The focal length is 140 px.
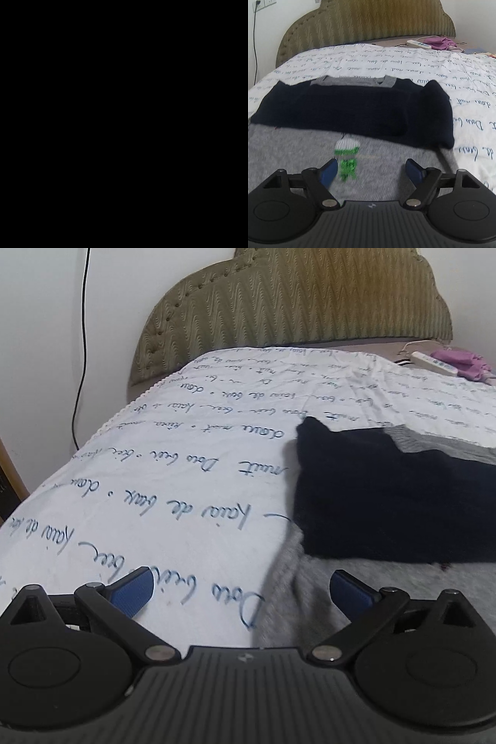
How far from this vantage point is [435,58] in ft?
1.54

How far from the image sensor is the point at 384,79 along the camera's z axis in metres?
0.34

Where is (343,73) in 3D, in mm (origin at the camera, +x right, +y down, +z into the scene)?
(-85, -151, 399)

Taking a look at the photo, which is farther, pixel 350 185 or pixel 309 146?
pixel 309 146

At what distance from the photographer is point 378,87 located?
26.2 centimetres

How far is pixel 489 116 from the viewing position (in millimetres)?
215

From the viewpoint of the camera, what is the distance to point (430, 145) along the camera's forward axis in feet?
0.57

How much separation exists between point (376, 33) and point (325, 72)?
2.841 ft

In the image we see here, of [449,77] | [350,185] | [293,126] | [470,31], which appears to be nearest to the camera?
[350,185]

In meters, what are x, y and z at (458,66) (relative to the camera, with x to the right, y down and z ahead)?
(0.311, -0.208, 0.414)

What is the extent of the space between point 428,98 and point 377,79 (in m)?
0.16

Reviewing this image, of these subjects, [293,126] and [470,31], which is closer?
[293,126]

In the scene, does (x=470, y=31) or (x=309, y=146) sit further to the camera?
(x=470, y=31)

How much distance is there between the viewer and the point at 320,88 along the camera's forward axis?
0.937 ft

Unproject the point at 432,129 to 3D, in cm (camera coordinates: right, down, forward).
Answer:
(8.0, 0.7, 17.7)

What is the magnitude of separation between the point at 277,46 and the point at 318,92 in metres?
0.84

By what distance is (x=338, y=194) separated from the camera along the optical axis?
0.453 feet

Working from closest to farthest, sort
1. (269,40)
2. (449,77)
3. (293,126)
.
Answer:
(293,126) < (449,77) < (269,40)

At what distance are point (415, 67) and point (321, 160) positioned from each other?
1.217 feet

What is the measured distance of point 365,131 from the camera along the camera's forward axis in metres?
0.20

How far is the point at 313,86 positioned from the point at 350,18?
894 millimetres

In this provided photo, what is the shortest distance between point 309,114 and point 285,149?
0.07 metres

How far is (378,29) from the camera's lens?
3.288 feet
